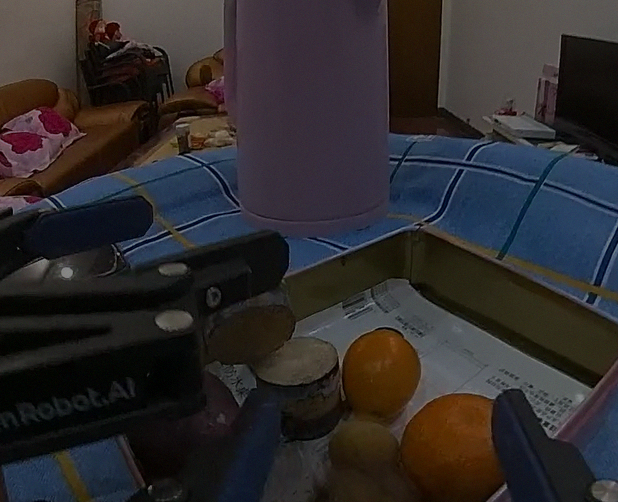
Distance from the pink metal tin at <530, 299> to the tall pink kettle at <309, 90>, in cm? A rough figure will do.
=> Straight line: 22 cm.
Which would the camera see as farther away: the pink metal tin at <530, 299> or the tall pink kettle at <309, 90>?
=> The farther one is the tall pink kettle.
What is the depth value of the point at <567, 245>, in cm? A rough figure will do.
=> The point at <567, 245> sits about 30 cm away.
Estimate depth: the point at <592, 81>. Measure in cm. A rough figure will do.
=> Looks like 165 cm.
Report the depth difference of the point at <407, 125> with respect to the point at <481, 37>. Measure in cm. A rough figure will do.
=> 91 cm more distance.
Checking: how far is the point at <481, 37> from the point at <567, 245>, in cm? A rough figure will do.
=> approx 350 cm
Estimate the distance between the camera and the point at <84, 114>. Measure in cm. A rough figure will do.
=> Around 327 cm.
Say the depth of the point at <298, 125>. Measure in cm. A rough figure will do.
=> 35 cm or so.
